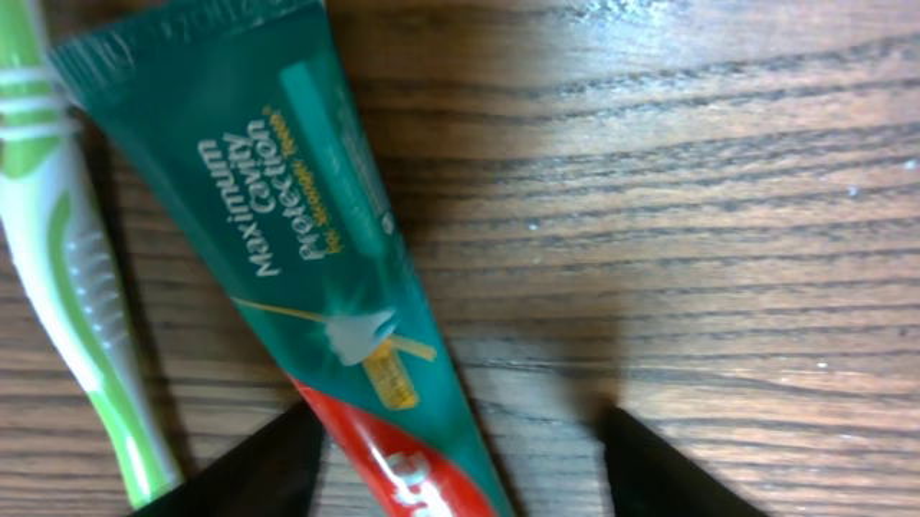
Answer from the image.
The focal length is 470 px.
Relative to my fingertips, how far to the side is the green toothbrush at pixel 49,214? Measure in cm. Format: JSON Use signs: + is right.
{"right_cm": -5.9}

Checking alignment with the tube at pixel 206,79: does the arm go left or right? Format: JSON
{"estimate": "left"}

